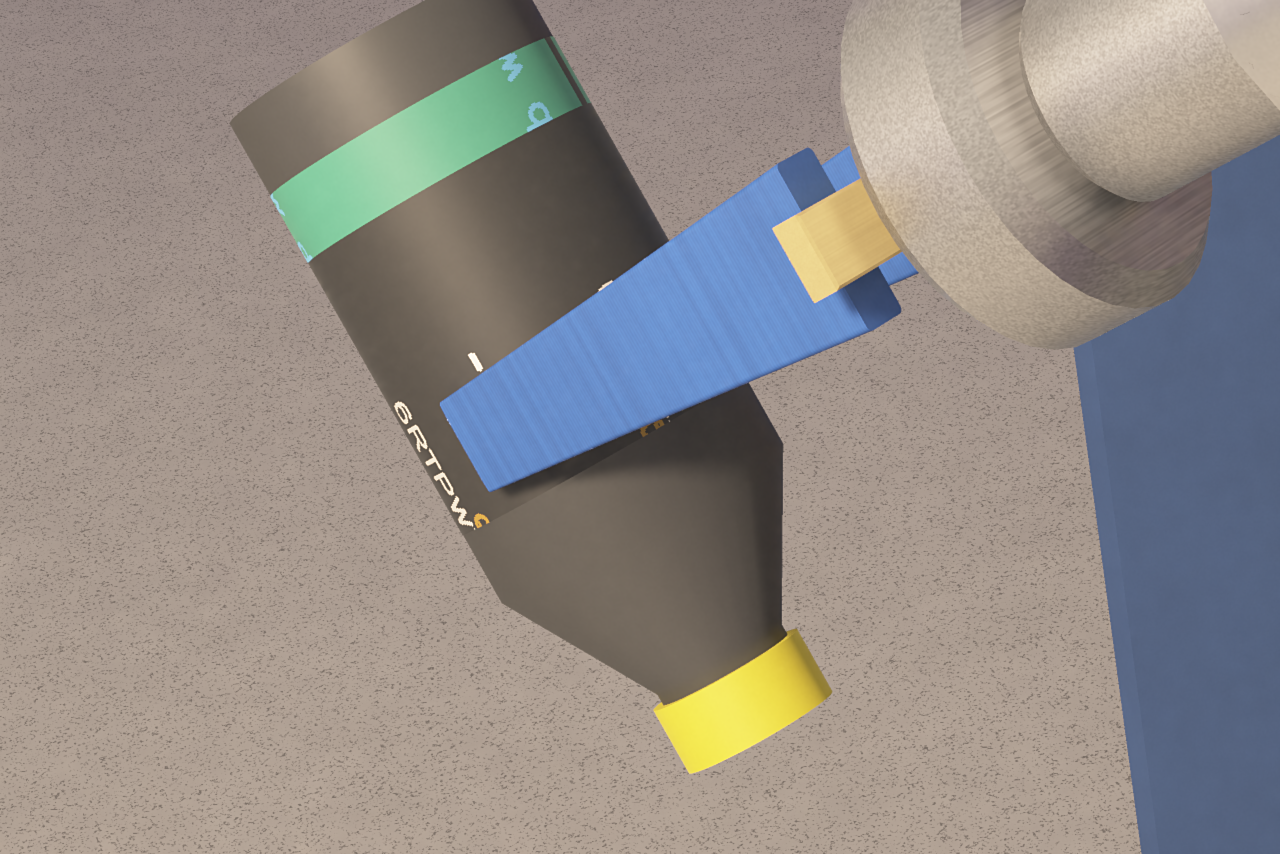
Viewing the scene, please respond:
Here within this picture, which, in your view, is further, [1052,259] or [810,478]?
[810,478]

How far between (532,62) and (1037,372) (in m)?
2.332

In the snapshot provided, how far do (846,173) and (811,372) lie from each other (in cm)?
236.7

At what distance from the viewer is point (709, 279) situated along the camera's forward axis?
0.744m

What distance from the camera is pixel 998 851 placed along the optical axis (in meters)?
2.569

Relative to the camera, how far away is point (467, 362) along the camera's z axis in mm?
792

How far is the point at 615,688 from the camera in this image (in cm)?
281.2

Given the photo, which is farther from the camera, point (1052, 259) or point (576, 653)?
point (576, 653)

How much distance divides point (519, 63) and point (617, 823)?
1892mm

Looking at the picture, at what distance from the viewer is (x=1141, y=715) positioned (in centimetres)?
168.9

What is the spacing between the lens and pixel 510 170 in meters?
0.790

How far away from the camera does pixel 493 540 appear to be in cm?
80.3

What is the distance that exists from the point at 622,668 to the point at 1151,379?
846mm

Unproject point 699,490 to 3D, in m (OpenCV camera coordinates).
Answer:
(0.010, 0.011, 0.792)

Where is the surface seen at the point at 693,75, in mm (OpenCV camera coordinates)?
(44, -288, 3712)

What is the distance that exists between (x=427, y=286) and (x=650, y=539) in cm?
5.9

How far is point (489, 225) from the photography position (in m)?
0.788

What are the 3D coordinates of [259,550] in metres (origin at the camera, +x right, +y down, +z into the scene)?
(-0.257, 0.084, 3.063)

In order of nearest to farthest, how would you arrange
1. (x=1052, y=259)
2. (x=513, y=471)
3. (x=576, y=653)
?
1. (x=1052, y=259)
2. (x=513, y=471)
3. (x=576, y=653)

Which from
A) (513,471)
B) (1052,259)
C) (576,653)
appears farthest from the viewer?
(576,653)

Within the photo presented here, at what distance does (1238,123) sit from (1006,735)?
1988 millimetres

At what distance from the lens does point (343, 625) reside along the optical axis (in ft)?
9.665

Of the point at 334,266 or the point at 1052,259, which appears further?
the point at 334,266
